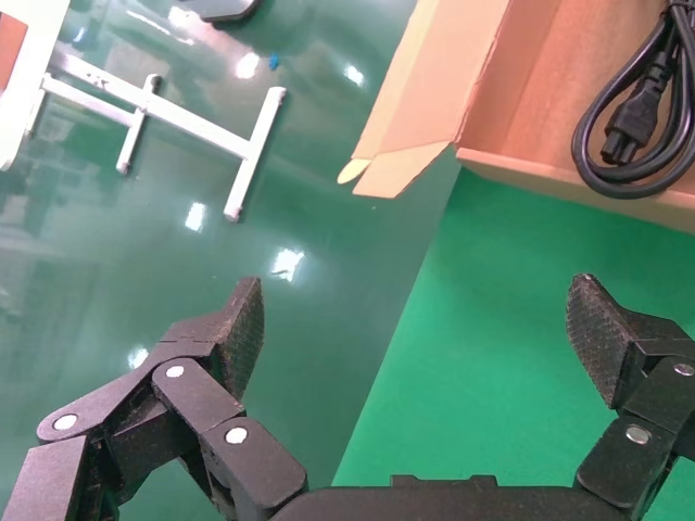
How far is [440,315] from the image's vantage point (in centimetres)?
33.7

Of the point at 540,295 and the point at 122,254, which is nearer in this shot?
the point at 540,295

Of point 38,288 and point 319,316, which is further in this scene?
point 38,288

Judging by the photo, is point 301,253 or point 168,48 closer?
point 301,253

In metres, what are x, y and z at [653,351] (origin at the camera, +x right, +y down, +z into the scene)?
(0.074, 0.022, 0.107)

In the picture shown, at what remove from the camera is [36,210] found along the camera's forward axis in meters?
2.136

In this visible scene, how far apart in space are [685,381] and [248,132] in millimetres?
1793

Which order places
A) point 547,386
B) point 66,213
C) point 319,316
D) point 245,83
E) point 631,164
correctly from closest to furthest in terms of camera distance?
1. point 631,164
2. point 547,386
3. point 319,316
4. point 245,83
5. point 66,213

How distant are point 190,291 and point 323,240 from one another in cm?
61.3

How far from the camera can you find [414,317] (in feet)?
1.152

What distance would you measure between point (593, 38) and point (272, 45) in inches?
66.09

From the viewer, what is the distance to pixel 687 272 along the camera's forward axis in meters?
0.244

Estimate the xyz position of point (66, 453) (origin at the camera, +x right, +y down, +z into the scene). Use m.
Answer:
(-0.050, 0.035, 0.089)

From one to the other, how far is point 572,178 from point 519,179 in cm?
4.2

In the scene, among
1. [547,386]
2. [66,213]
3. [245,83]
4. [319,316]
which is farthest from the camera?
[66,213]

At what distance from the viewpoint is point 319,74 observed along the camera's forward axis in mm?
1628

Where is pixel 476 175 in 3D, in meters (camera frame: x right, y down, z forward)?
(0.094, -0.062, 0.337)

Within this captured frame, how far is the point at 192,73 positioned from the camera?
210.6 cm

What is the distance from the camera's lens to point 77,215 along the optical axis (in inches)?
83.20

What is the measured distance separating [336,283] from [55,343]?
1.175 m

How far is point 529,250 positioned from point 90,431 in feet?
0.892

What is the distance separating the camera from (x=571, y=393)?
0.893ft

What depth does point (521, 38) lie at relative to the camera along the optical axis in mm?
297
